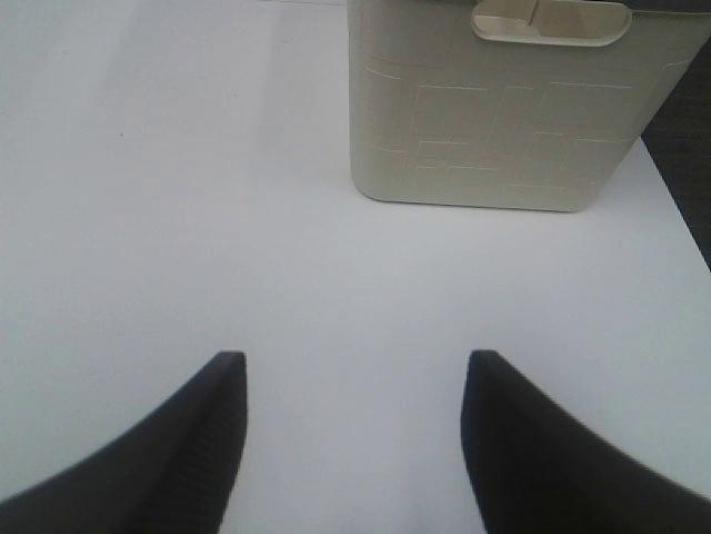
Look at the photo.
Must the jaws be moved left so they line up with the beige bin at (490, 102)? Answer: No.
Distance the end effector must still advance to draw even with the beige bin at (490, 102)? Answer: 26.5 cm.
